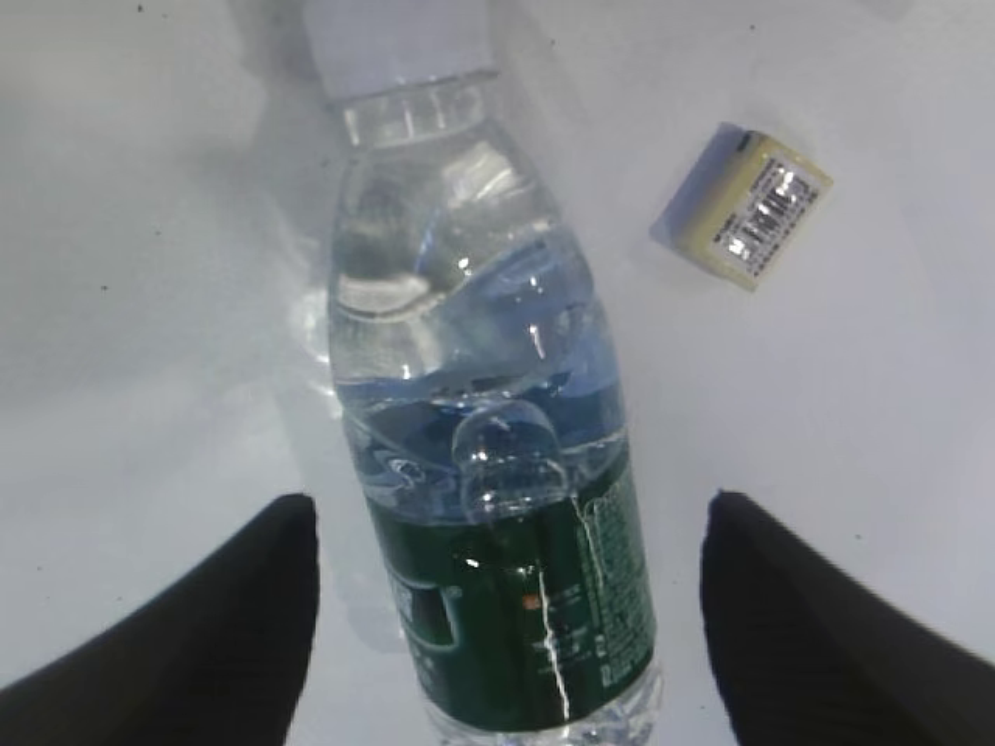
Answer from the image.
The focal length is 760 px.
When the yellow eraser is moved to the bottle, does it go right or left in the photo?
left

To drag the bottle across to the yellow eraser, does it go up or down in the image?
up

Picture the gripper moving 12 mm forward the way it points: would its fingertips end up short of the bottle?
Yep

